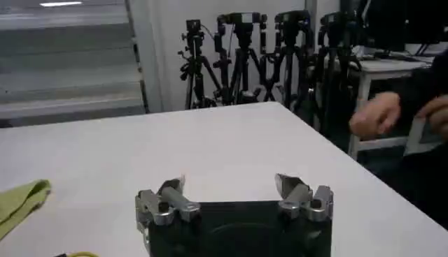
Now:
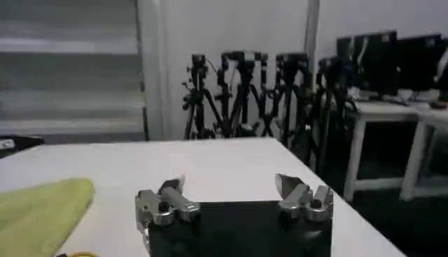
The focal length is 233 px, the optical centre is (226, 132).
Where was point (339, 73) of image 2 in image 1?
[343, 31]
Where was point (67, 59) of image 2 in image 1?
[55, 35]
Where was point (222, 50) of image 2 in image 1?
[217, 13]
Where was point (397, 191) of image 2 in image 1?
[402, 148]
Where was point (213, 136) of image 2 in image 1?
[214, 105]
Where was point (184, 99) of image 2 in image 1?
[181, 69]
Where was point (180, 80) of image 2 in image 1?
[175, 50]
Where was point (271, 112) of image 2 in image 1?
[273, 77]
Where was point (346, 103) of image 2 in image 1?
[350, 62]
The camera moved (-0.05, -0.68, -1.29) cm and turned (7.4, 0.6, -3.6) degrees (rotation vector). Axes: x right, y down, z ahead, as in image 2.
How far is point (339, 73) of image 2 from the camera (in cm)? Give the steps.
Match in image 1: (343, 31)
Lens distortion: small
With the camera's turn undone = (343, 31) rotated by (-7.4, -0.6, 3.6) degrees = (340, 72)
Parallax in x = 340 - 339 = 1 px, too small to triangulate
Depth: about 132.2 cm
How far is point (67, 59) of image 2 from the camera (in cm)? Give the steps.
Match in image 1: (55, 35)
Lens distortion: small
With the camera's turn undone = (55, 35) rotated by (-7.4, -0.6, 3.6) degrees = (65, 58)
Parallax in x = 65 - 67 = -2 px, too small to triangulate
Depth: about 132.8 cm
